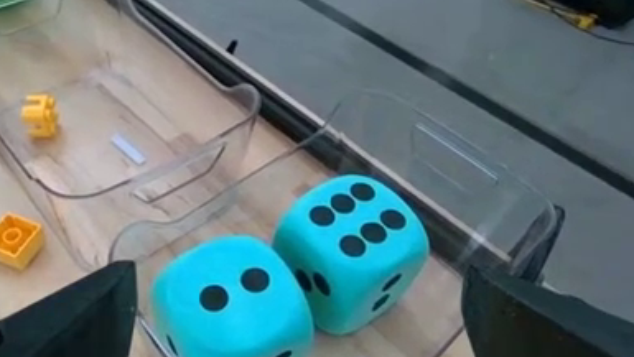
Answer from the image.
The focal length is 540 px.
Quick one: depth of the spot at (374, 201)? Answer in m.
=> 0.379 metres
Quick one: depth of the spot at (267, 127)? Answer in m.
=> 0.536 metres
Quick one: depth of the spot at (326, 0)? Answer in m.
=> 2.585 metres
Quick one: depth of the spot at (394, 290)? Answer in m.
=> 0.387 metres
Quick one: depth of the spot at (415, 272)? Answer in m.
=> 0.391 metres
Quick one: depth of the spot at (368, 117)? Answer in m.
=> 0.432 metres
